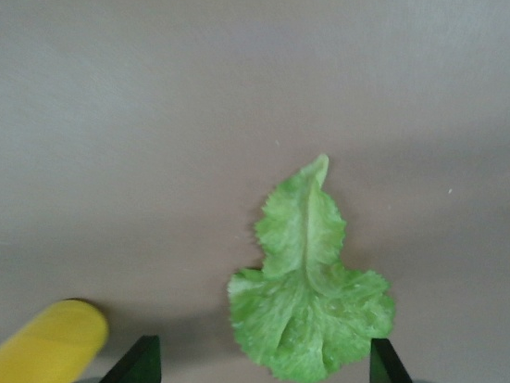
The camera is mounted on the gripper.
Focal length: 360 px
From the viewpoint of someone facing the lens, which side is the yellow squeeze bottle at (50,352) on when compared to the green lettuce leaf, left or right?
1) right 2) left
1
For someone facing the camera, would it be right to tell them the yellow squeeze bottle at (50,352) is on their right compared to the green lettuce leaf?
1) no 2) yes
2
